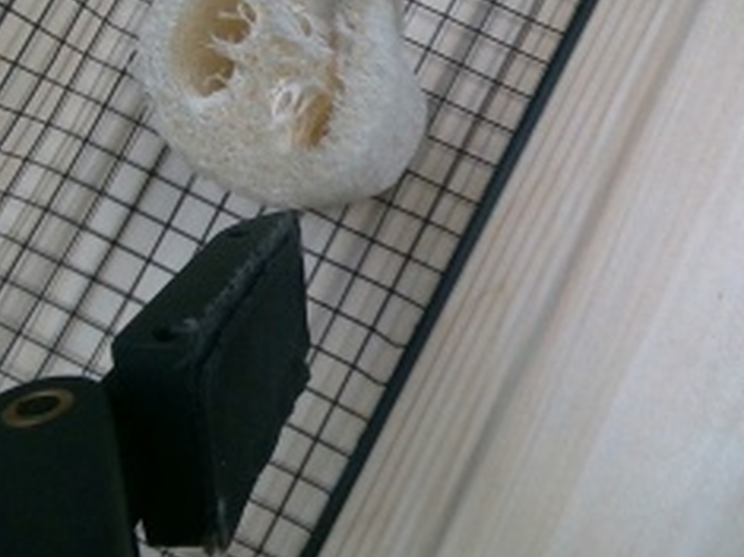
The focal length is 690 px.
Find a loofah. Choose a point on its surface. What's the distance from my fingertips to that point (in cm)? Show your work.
Where the fingertips would meet: pixel (533, 258), depth ≈ 11.4 cm
Loofah: pixel (280, 71), depth ≈ 15.1 cm
Ahead = object depth - fingertip depth = 15.1 - 11.4 = 3.7 cm
Right of the fingertips ≈ -5.2 cm
Down from the fingertips ≈ -3.9 cm
Distance = √(ahead² + right² + down²) = √(3.7² + (-5.2)² + (-3.9)²) = 7.5 cm
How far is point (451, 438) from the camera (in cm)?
21.9
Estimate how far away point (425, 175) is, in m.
0.23
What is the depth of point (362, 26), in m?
0.14
